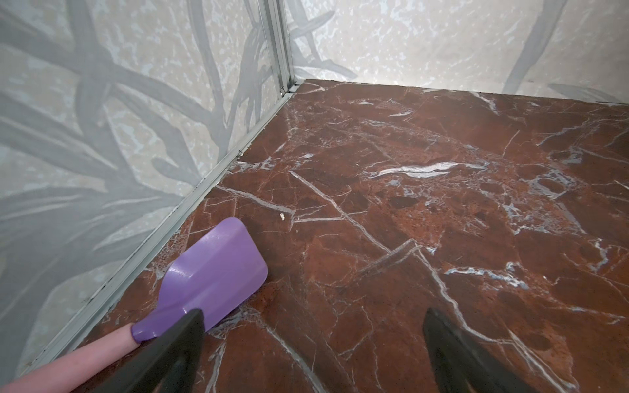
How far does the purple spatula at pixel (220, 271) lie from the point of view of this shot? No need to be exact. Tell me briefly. Close to 17 centimeters.
